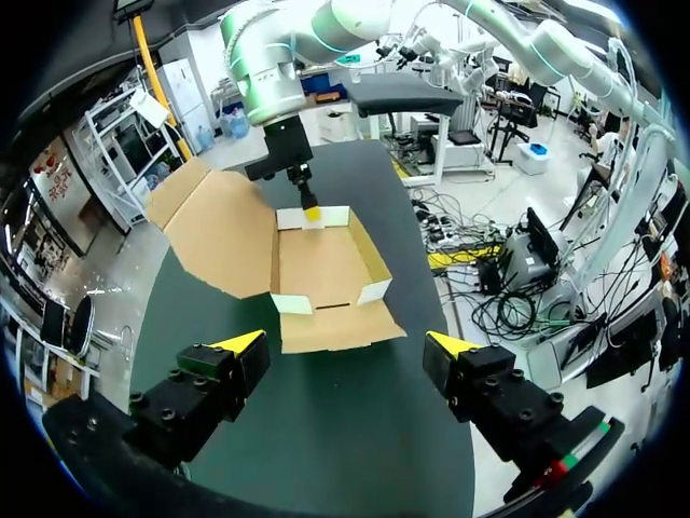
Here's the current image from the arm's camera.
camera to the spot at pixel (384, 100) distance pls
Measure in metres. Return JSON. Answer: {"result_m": 1.091}
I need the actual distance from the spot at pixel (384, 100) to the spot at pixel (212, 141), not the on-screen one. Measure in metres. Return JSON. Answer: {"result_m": 3.577}
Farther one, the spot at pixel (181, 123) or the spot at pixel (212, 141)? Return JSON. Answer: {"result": "spot at pixel (212, 141)"}
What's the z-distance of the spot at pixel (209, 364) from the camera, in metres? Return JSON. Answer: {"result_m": 0.062}
